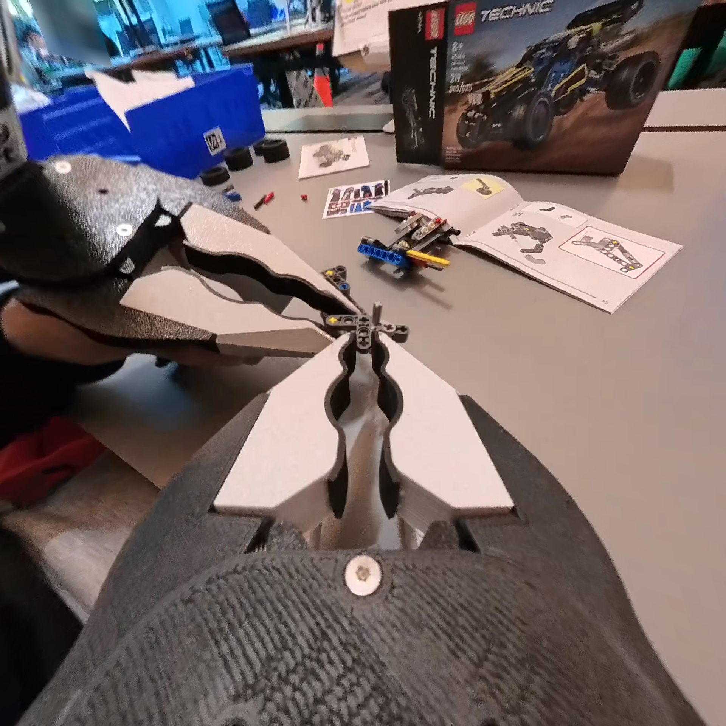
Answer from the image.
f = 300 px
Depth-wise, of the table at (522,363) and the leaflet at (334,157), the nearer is the table.
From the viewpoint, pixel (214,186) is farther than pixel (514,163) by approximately 12.5 cm.
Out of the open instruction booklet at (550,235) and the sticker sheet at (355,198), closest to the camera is the open instruction booklet.
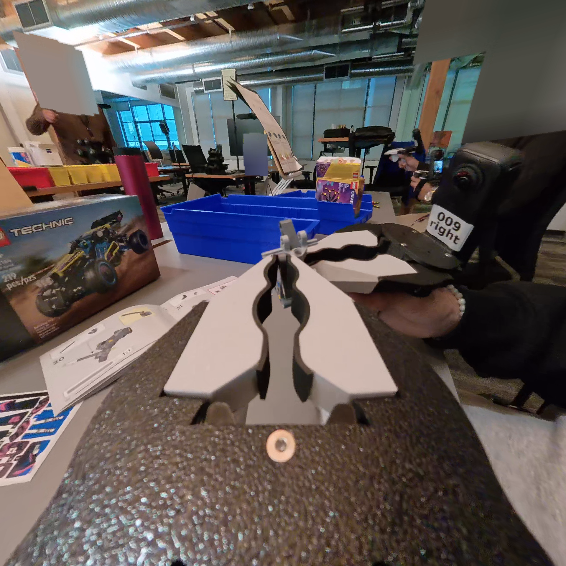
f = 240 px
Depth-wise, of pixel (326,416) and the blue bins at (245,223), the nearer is pixel (326,416).
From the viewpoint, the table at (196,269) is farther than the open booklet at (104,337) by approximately 19.3 cm.
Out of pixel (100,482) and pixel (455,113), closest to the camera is pixel (100,482).
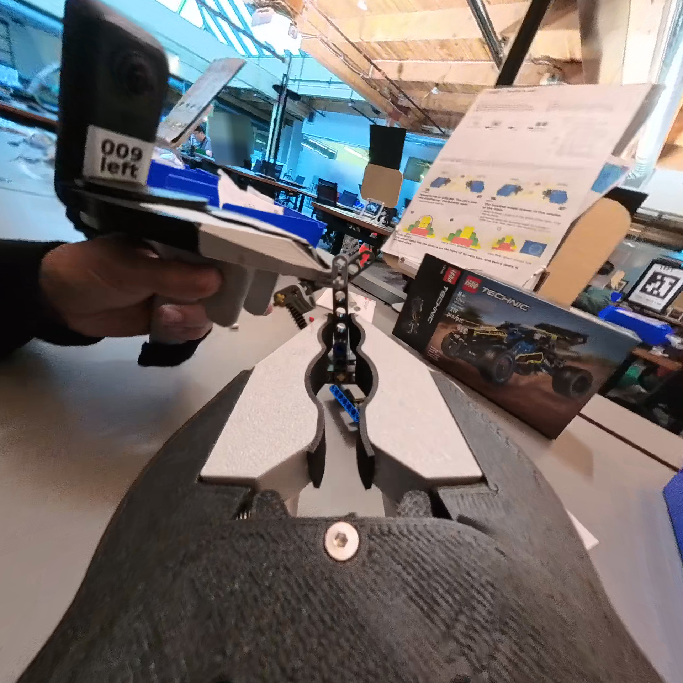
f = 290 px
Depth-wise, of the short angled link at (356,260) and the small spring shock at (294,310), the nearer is the short angled link.
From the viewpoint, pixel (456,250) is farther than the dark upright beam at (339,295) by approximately 38.9 cm.
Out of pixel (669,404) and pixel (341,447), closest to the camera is pixel (341,447).
